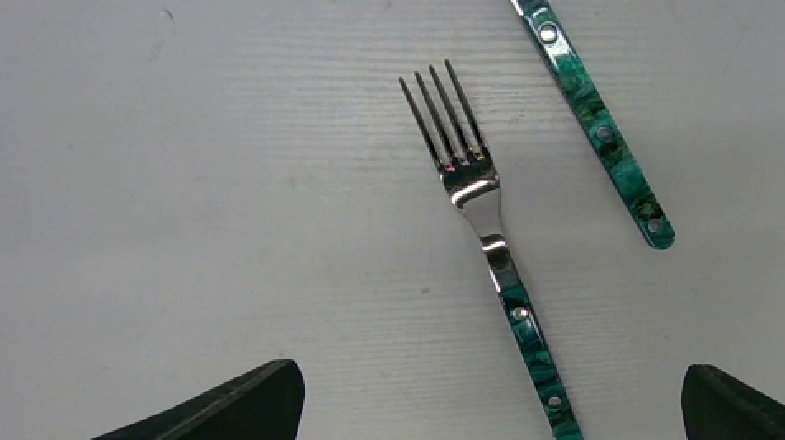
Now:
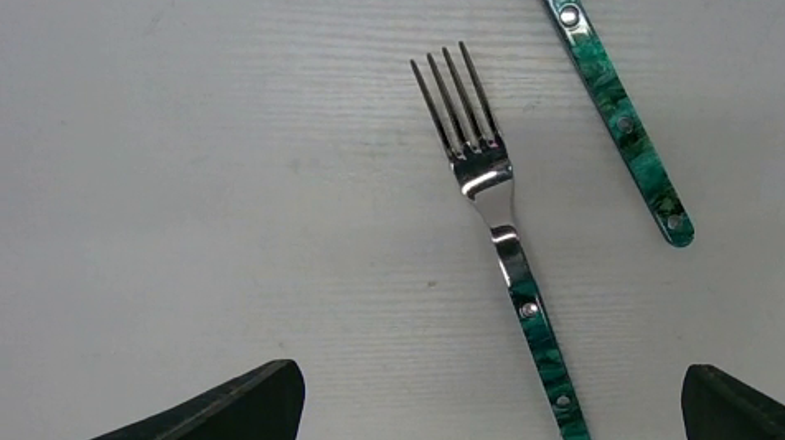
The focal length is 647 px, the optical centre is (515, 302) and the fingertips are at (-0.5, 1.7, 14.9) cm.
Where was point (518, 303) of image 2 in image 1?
[509, 308]
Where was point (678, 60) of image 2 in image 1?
[653, 72]
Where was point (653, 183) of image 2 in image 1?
[634, 189]
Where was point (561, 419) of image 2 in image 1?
[553, 419]
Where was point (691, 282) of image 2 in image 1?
[674, 283]
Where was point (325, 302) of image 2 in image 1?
[323, 311]
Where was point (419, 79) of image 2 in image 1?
[408, 96]
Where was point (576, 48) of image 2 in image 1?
[556, 64]
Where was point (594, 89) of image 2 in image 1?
[574, 102]
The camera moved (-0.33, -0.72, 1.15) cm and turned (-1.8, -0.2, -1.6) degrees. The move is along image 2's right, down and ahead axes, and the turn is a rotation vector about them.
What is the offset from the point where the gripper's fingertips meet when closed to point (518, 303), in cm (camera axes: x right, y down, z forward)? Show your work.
Match in image 1: (509, 308)
Lens distortion: small, but the shift is too small to rely on once the turn is undone
Estimated depth ≈ 27.7 cm
Right of the camera = (x - centre x) · depth / focal length = (518 - 515) · 27.7 / 647 = 0.1 cm
Down from the camera = (y - centre y) · depth / focal length = (303 - 302) · 27.7 / 647 = 0.0 cm
Offset = (right, down, depth) - fingertips = (0.1, 0.0, 27.7) - (-0.5, 1.7, 14.9) = (0.6, -1.7, 12.8) cm
Between the fingers? no
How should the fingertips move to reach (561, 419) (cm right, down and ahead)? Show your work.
Match in image 1: (553, 419)
Lens distortion: small
Corrected for the turn = (553, 419) rotated by (1.8, 0.2, 1.6) degrees = (552, 399)
Disparity in y = 399 - 419 = -20 px
Pixels from centre = 399 - 302 = 97 px
Depth = (focal length · move down - pixels from centre · move ahead) / disparity = (647 · (-0.72) - 97 · 1.15) / (-20) = (-465.84 - 111.55) / (-20) = -577.39 / (-20) = 28.9 cm
Right of the camera = (x - centre x) · depth / focal length = (561 - 515) · 28.9 / 647 = 2.1 cm
Down from the camera = (y - centre y) · depth / focal length = (419 - 302) · 28.9 / 647 = 5.2 cm
Offset = (right, down, depth) - fingertips = (2.1, 5.2, 28.9) - (-0.5, 1.7, 14.9) = (2.6, 3.5, 14.0) cm
Between the fingers? no
